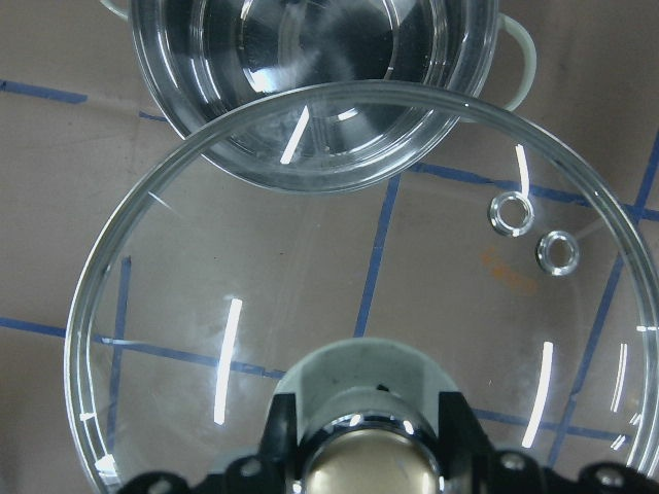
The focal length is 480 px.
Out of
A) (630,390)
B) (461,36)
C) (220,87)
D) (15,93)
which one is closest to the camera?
(461,36)

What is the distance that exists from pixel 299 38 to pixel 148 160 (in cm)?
18.3

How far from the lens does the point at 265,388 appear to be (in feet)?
1.523

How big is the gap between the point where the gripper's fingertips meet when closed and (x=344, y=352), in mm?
23

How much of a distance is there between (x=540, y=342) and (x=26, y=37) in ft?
1.893

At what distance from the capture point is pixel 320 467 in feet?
0.431

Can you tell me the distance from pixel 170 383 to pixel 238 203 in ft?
0.582

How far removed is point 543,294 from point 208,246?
1.093 ft

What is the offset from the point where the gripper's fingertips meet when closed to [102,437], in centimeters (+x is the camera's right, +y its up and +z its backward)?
(-10.5, -2.0, -3.4)

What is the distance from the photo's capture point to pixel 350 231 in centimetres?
47.0

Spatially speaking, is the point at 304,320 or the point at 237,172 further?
the point at 304,320

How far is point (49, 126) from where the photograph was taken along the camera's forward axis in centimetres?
45.7

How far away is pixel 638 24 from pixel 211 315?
1.560 ft

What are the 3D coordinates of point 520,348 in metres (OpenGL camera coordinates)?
(0.193, -0.103, -0.489)

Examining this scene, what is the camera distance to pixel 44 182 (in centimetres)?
46.7

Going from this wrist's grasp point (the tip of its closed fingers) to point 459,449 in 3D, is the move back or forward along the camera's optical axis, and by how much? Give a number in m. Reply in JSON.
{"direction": "back", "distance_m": 0.030}

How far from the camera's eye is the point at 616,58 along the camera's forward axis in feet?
1.420

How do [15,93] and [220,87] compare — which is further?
[15,93]

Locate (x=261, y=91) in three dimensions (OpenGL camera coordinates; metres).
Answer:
(-0.061, 0.135, -0.414)

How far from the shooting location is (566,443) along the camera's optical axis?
0.507 metres

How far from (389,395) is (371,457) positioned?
2.2 centimetres

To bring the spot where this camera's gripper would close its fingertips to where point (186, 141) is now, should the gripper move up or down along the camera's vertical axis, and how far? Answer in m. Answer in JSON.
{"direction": "up", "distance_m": 0.098}

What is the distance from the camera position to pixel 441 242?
1.540ft

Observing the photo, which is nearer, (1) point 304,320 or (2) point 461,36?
(2) point 461,36

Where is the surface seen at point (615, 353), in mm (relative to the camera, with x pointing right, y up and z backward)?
(289, -109, -487)

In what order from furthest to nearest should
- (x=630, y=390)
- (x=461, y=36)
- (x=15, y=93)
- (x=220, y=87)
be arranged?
(x=630, y=390)
(x=15, y=93)
(x=220, y=87)
(x=461, y=36)

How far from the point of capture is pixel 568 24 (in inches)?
16.86
